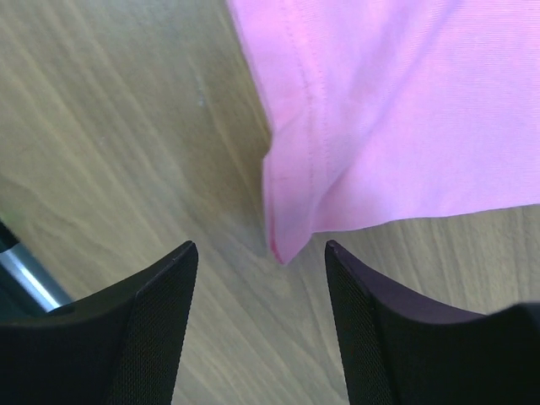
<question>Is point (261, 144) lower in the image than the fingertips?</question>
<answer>No.</answer>
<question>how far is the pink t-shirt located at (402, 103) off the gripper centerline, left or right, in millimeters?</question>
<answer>60 mm to the right.</answer>
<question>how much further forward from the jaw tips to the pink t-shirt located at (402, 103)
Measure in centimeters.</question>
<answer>About 4 cm.</answer>
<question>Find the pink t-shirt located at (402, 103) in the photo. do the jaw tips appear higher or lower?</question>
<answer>Lower.</answer>
